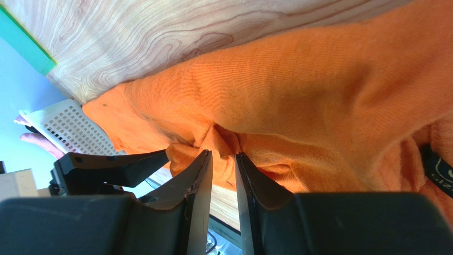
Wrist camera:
### Suppose the orange cloth @ <324, 99> gets flicked horizontally so it leaves the picture as soon as possible. Does it go right or left?
Options: right | left
right

### Want the orange cloth @ <324, 99> closer to the image centre? Push it from which side, left or right?
Options: left | right
right

